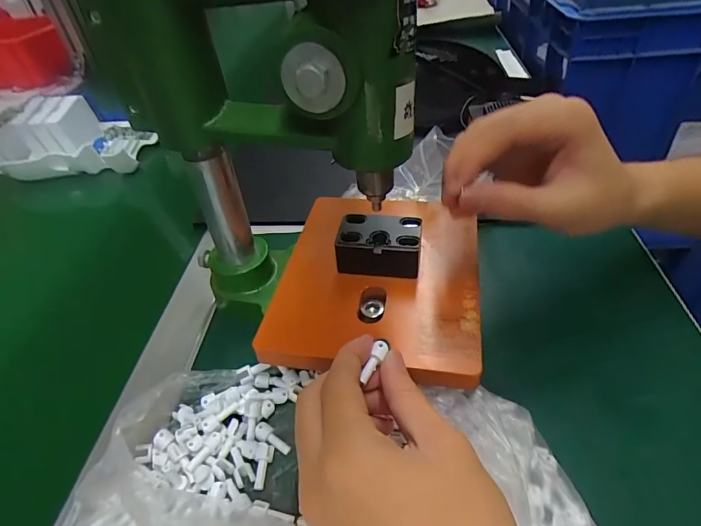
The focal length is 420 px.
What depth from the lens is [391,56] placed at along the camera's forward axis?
0.183 metres

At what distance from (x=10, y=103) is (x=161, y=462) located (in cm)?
75.8

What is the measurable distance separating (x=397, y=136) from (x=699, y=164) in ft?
0.838

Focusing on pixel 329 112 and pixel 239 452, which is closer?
pixel 329 112

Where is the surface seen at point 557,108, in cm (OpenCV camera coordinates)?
(11.1, -8.3, 22.8)

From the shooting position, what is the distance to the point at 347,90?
190mm

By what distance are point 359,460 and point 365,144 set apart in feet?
0.461

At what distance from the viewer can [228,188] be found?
272 mm

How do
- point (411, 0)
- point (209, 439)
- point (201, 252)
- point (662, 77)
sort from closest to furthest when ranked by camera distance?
point (411, 0) → point (209, 439) → point (201, 252) → point (662, 77)

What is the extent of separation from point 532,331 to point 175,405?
28.5 cm

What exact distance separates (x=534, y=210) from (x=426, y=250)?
0.290ft

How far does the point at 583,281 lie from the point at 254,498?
29.6 cm

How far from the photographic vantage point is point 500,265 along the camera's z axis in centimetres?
36.5

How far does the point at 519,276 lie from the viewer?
36.5 cm

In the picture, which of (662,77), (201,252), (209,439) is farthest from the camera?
(662,77)

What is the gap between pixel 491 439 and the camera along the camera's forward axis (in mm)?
214

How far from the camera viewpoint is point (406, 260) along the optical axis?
0.273 m

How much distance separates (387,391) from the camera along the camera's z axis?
0.669 feet

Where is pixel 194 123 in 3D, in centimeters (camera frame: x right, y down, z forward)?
(-8.4, -7.6, 23.0)

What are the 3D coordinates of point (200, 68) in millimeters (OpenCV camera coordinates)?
(-77, -101, 219)

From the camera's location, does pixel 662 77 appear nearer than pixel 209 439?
No

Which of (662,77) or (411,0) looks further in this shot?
(662,77)

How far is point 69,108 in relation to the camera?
524 mm
